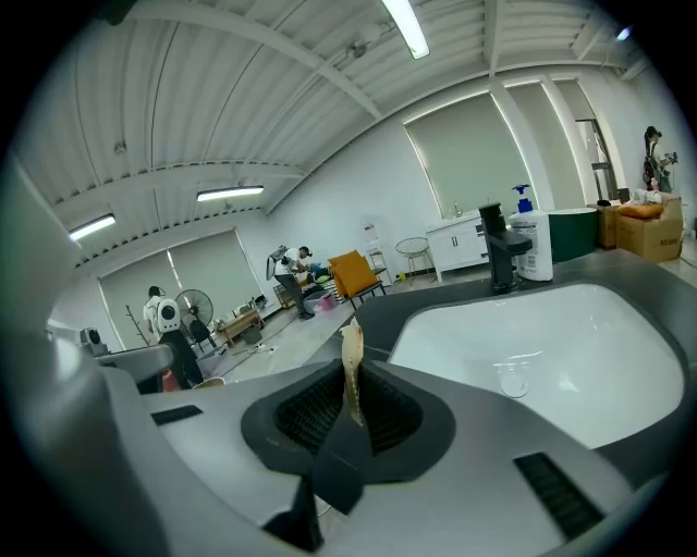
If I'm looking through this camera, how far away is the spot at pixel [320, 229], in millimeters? 3605 millimeters.
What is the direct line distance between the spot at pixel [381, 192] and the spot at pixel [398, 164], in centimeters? 54.1 centimeters.
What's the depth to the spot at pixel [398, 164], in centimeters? 236.6 centimeters.
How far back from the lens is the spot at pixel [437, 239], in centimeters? 205.3 centimeters.
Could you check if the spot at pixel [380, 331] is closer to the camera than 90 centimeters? Yes.
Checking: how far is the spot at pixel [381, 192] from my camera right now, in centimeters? 267.3 centimeters.
